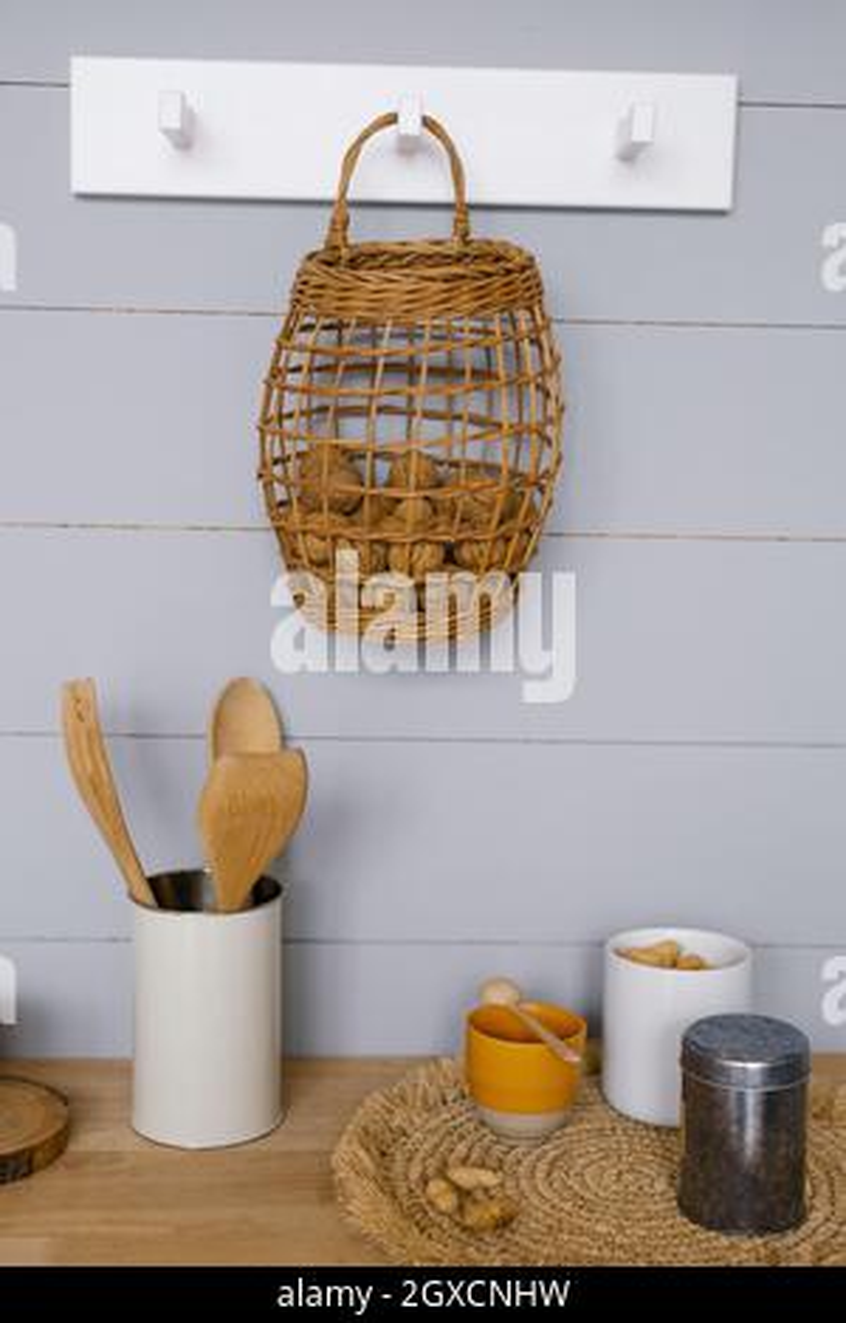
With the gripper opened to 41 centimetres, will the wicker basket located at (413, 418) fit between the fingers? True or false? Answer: true
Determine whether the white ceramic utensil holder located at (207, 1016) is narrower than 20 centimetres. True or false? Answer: true
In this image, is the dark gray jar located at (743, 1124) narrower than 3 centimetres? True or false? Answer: false
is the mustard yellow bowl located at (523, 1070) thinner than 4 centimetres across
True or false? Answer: false
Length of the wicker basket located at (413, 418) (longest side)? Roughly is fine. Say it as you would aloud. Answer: thirty-five centimetres
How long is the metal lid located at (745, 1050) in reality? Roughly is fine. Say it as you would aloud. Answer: eight centimetres
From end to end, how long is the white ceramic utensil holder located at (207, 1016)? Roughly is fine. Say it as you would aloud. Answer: eighteen centimetres
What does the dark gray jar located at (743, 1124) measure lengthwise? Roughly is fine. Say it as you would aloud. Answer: fourteen centimetres
